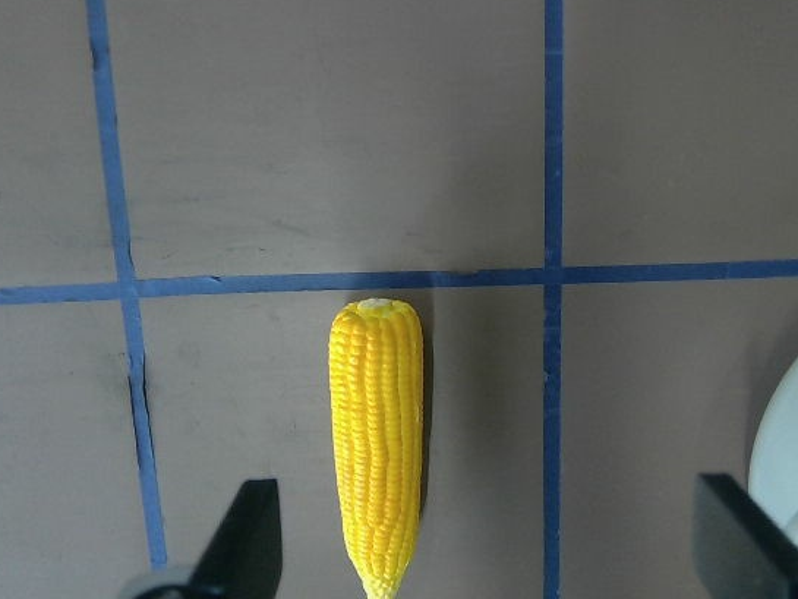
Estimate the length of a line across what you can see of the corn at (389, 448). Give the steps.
Actual span ≈ 4.6 cm
Edges: (334, 448), (420, 448)
Span in pixels = 420 - 334 = 86 px
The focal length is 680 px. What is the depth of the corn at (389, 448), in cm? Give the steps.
Distance from the camera = focal length · actual span / span in pixels = 680 · 4.6 / 86 = 36.4 cm
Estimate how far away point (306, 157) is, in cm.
36.8
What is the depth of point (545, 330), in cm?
38.6
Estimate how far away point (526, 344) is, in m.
0.388
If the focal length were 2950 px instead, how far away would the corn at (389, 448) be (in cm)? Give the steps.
Distance from the camera = focal length · actual span / span in pixels = 2950 · 4.6 / 86 = 157.8 cm
